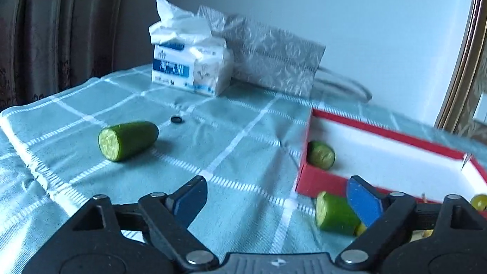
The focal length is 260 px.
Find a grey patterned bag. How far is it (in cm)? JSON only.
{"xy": [273, 59], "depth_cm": 54.5}
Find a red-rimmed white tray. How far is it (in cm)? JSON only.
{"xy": [393, 161], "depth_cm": 37.4}
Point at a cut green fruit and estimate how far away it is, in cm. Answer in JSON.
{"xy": [121, 142], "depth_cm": 21.8}
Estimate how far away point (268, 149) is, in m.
0.33
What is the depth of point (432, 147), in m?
0.41
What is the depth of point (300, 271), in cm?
5.5
